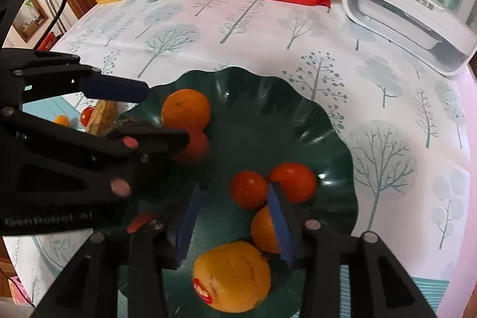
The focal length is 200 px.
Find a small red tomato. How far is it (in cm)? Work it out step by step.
Location: (249, 189)
Endpoints: (249, 171), (249, 209)
Size in the image = 209 − 171 = 38 px
Actual size ≈ 2.9 cm
Distance = focal length × actual size ÷ size in the image = 200 × 2.9 ÷ 38 = 15.3 cm
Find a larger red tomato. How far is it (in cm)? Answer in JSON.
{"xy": [293, 182], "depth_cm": 13.7}
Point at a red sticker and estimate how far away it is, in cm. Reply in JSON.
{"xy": [203, 292], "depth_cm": 9.2}
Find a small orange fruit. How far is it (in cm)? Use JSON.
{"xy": [264, 231], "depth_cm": 12.1}
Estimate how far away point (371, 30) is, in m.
0.24
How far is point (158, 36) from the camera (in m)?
0.29
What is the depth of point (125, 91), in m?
0.14
